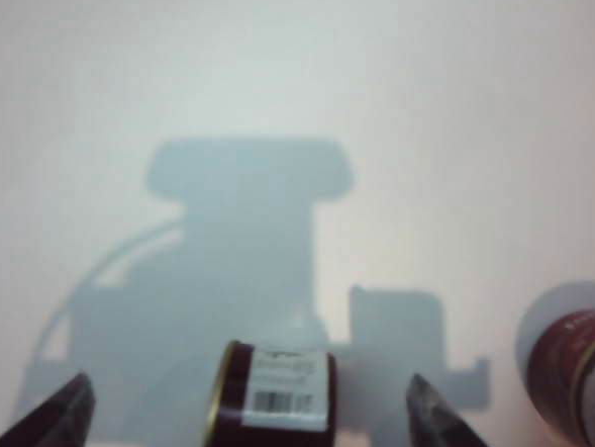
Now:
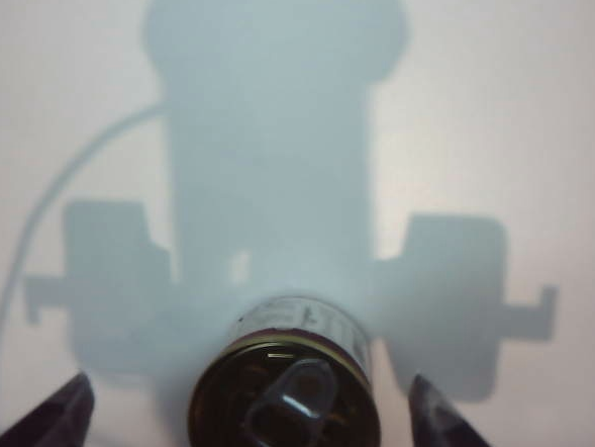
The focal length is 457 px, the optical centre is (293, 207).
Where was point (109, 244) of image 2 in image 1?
out of view
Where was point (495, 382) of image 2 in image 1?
out of view
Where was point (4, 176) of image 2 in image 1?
out of view
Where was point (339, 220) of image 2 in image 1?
hidden
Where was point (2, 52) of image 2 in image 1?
out of view
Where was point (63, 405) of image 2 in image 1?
on the gripper
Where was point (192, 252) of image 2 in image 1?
out of view
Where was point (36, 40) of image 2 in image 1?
out of view
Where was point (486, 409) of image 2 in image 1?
out of view
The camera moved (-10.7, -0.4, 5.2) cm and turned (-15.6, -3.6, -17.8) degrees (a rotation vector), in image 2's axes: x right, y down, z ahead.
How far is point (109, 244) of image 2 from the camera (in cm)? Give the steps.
Match in image 1: out of view, so can't triangulate
Depth by eye ≈ 16.6 cm
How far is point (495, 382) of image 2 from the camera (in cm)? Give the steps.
Match in image 1: out of view, so can't triangulate
Depth by eye ≈ 15.6 cm
